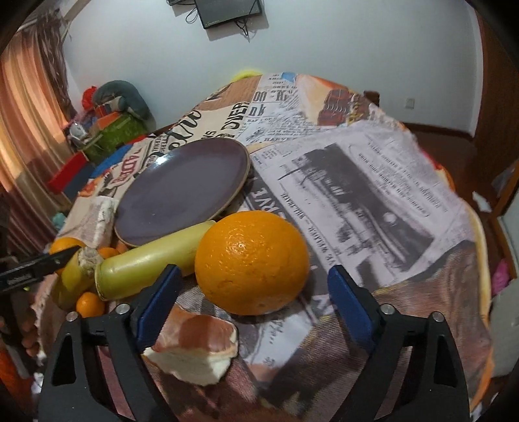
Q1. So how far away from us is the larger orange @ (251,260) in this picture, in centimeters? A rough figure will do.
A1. 9 centimeters.

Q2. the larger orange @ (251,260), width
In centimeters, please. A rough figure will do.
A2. 6 centimeters.

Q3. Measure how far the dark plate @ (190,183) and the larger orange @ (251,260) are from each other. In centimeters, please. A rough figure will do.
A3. 19 centimeters.

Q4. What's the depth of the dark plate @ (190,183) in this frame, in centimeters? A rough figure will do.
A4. 25 centimeters.

